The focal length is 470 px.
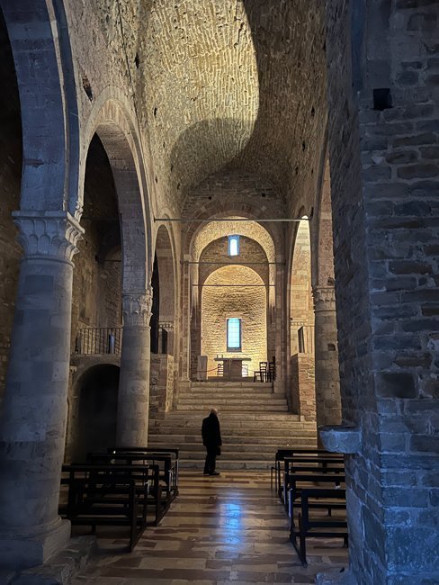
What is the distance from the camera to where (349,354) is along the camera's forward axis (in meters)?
4.79

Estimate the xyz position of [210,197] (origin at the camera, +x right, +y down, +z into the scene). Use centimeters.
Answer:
(-32, -358, 1788)

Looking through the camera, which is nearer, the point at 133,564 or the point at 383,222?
the point at 383,222

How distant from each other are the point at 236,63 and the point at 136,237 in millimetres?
5100

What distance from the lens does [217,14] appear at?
34.2 ft

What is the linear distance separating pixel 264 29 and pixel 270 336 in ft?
45.6

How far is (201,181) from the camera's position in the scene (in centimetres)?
1792

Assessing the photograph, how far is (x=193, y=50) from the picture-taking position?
11195 mm

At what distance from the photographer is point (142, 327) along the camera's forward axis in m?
11.2

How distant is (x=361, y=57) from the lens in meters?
4.46

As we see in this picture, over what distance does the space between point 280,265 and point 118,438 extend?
926cm

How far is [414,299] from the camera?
386 cm

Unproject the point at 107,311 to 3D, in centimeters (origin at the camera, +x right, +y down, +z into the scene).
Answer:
(-424, 73, 1795)

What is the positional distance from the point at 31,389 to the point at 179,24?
28.3 feet

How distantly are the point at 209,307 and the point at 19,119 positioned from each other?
17.6 meters

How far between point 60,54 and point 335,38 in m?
3.32

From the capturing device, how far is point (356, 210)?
4352 millimetres

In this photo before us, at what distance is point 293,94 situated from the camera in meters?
11.9

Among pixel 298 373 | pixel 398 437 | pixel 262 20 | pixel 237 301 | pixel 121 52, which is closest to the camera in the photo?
pixel 398 437

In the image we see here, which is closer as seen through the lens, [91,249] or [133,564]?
[133,564]

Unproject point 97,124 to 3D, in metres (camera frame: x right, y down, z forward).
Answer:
(-1.89, -2.60, 7.36)

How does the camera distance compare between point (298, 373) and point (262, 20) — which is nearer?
point (262, 20)

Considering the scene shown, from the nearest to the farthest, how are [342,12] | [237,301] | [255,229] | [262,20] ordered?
[342,12] → [262,20] → [255,229] → [237,301]
